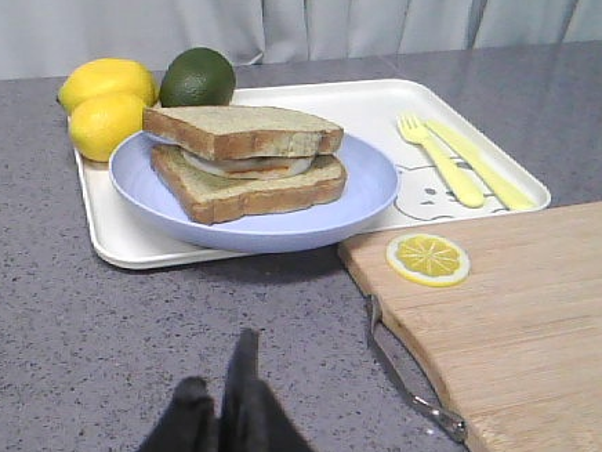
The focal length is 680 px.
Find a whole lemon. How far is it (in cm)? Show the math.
Position in the image: (105, 120)
Edge pixels: (77, 147), (133, 94)
Apparent span = √((133 - 77)² + (147 - 94)²) = 77 px
True span ≈ 6.7 cm
Distance = focal length · true span / apparent span = 680 · 6.7 / 77 = 59.2 cm
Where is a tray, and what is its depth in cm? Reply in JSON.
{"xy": [365, 107], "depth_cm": 70.9}
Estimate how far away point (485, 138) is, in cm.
64.0
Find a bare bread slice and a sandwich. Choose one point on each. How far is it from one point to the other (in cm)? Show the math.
Bare bread slice: pixel (211, 199), depth ≈ 48.6 cm
Sandwich: pixel (234, 162), depth ≈ 51.7 cm
Offset across the image ≈ 3.6 cm
Depth offset = 51.7 - 48.6 = 3.1 cm
Total distance = √(offset across the image² + depth offset²) = √(3.6² + 3.1²) = 4.8 cm
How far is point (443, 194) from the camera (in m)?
0.578
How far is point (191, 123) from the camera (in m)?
0.491
